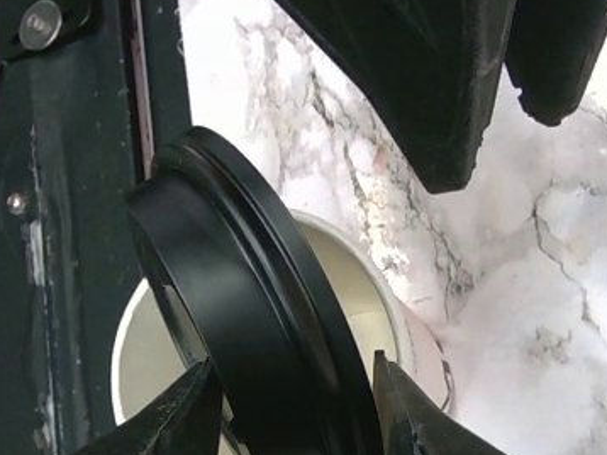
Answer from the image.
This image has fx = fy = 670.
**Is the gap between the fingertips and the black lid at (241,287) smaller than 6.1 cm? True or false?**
true

